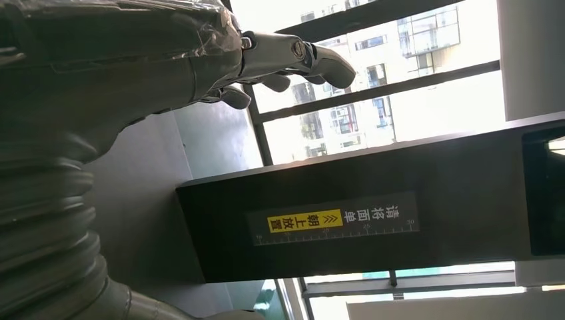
[request] the depth at the surface at (416,174)? [mm]
[reply] Roughly 288 mm.
[request] Can you measure the surface at (416,174) to the surface at (544,144)? [mm]
[reply] Roughly 109 mm.
[request] the depth at the surface at (544,144)? [mm]
[reply] Roughly 254 mm.
[request] Judging from the image, how far is the surface at (536,147) from the surface at (536,153)? [mm]
[reply] Roughly 5 mm.
[request] distance from camera to the surface at (536,153)? [mm]
[reply] Roughly 256 mm.
[request] Camera distance of the surface at (536,147)? [mm]
[reply] Roughly 256 mm.
